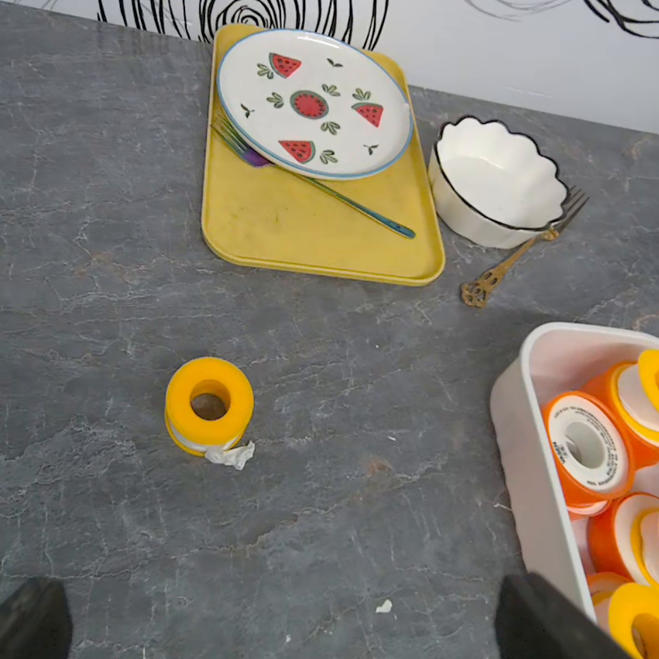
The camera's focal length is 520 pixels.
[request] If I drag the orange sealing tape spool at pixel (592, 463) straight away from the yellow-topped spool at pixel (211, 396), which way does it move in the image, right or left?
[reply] Right
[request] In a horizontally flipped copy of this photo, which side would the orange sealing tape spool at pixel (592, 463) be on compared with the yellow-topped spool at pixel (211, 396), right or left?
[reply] Left
